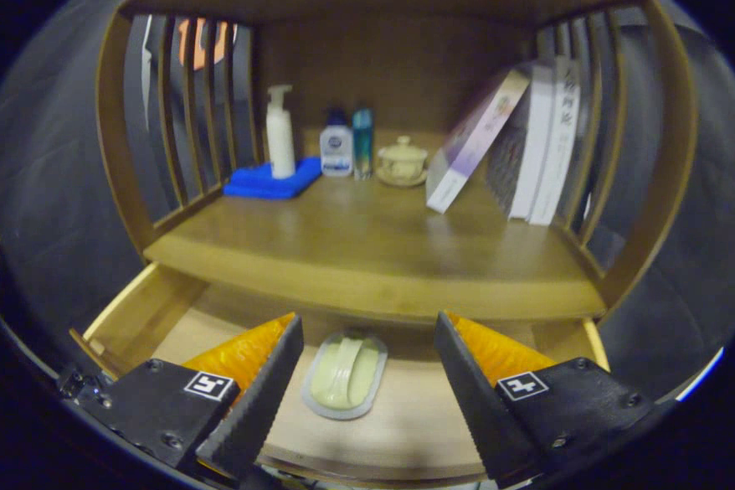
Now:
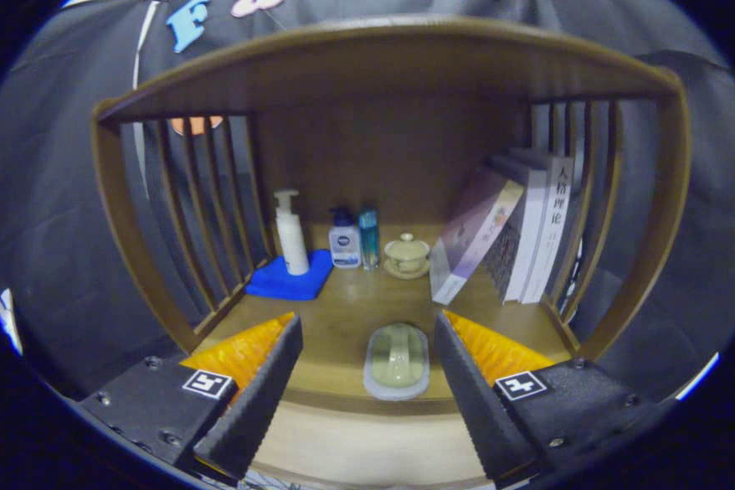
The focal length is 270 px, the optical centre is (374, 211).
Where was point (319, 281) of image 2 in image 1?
[303, 183]
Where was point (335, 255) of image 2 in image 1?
[324, 159]
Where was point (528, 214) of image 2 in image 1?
[535, 111]
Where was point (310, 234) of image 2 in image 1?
[301, 139]
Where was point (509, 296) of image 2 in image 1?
[515, 212]
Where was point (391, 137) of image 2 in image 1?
[394, 44]
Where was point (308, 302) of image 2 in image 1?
[288, 201]
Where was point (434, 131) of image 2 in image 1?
[438, 41]
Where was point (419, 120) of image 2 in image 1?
[424, 30]
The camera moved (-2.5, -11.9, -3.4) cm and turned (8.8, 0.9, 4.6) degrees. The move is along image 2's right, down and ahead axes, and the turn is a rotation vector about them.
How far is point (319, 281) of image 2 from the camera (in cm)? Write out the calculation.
Same point in image 1: (303, 183)
Lens distortion: too large to triangulate
Depth: about 46.1 cm
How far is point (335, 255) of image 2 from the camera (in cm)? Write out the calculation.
Same point in image 1: (324, 159)
Lens distortion: too large to triangulate
Depth: about 52.1 cm
